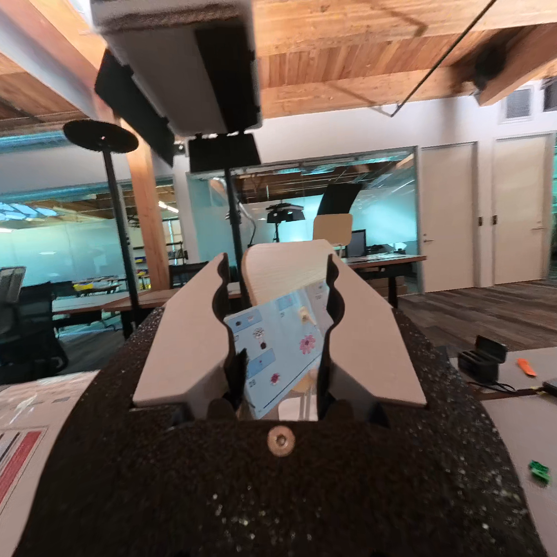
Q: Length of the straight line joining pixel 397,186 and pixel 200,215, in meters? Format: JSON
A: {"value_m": 3.36}
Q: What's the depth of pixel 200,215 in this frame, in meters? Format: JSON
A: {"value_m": 3.97}
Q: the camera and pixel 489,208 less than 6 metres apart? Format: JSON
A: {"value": true}
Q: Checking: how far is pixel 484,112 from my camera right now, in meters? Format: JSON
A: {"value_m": 3.68}
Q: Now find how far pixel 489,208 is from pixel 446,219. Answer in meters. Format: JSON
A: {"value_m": 0.69}
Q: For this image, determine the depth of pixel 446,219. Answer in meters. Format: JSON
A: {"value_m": 3.94}
